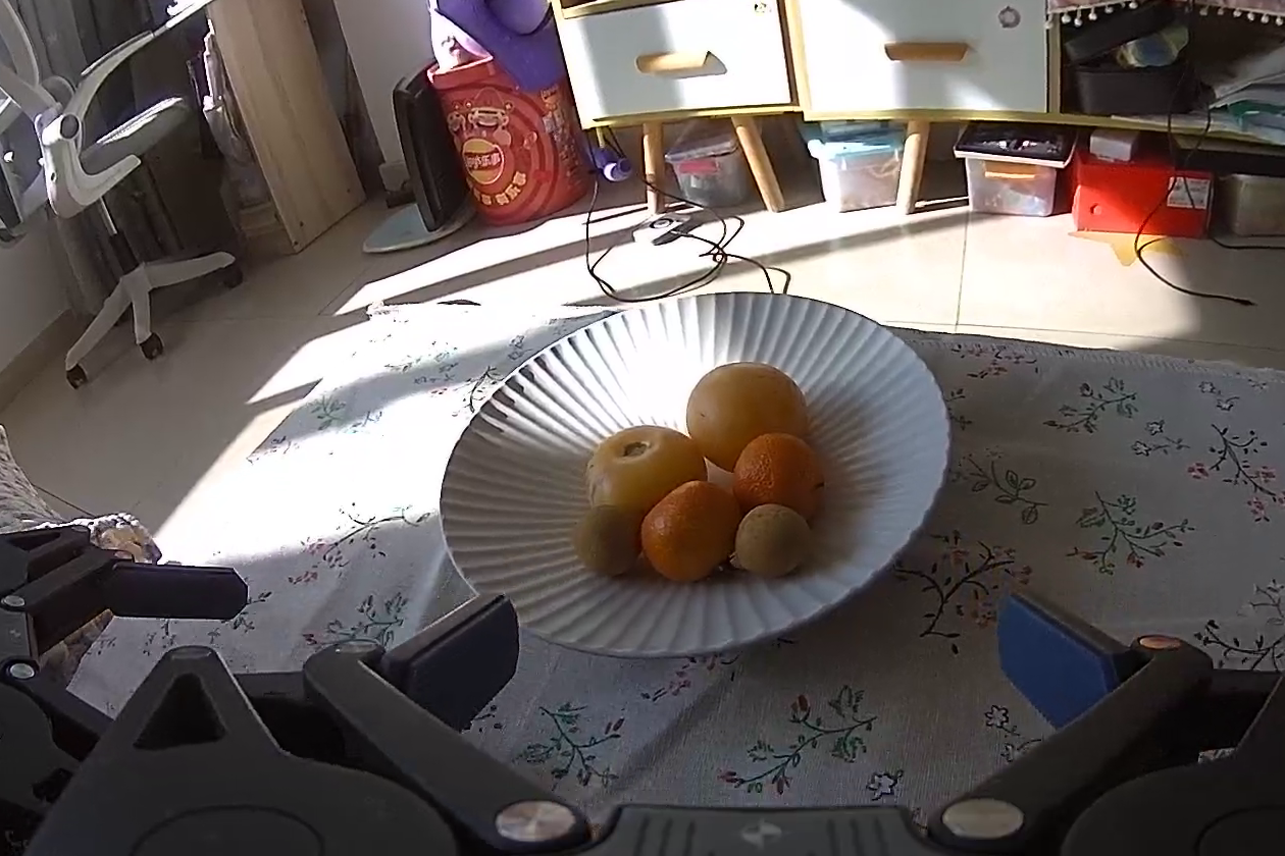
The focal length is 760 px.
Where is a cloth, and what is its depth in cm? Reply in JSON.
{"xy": [1253, 515], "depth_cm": 27.0}
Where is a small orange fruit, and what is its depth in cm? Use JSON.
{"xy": [687, 533], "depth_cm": 25.9}
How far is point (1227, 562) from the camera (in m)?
0.256
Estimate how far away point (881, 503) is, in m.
0.271
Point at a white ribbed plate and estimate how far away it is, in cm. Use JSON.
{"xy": [511, 487], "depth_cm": 31.0}
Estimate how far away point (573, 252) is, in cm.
126.0
